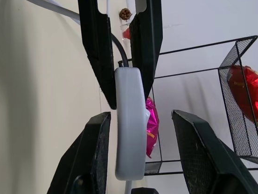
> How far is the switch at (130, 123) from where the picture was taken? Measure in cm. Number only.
8.3
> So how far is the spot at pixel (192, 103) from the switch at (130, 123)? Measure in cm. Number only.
61.5
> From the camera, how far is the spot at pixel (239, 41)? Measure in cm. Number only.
42.8
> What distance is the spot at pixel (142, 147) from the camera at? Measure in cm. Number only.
8.4
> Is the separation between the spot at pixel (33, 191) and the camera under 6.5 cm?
No.
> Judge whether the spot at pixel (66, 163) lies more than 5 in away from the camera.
No.
